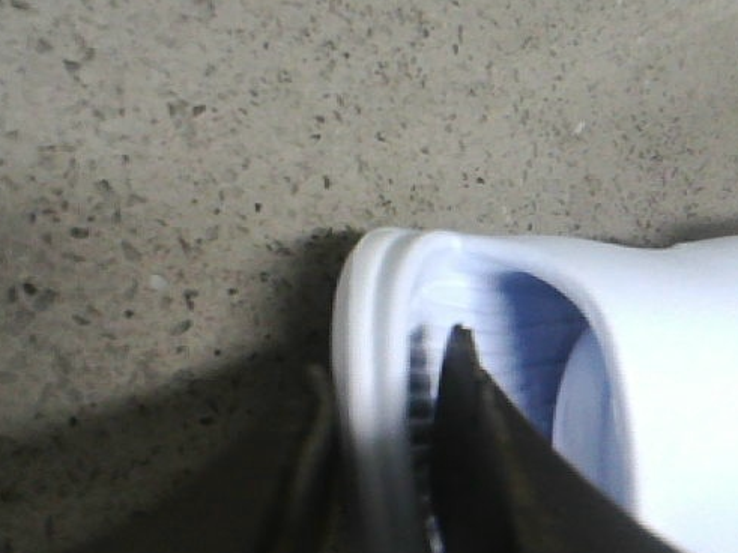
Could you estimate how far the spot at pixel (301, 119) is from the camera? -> 6.1 inches.
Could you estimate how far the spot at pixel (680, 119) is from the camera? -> 10.4 inches.
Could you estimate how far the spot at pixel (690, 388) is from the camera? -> 5.2 inches.
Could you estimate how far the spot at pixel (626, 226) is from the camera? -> 8.8 inches.
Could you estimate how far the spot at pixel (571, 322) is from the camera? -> 6.0 inches.
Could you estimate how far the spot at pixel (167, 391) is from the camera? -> 4.9 inches.
